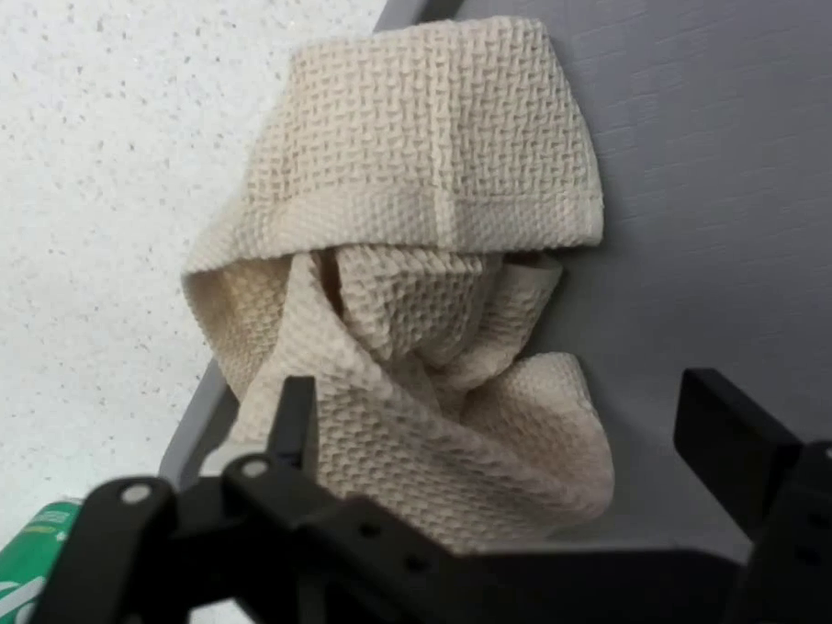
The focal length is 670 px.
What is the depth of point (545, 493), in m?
0.20
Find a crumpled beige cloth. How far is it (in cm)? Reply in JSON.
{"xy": [421, 165], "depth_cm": 20.0}
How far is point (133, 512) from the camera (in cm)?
10.1
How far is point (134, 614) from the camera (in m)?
0.09
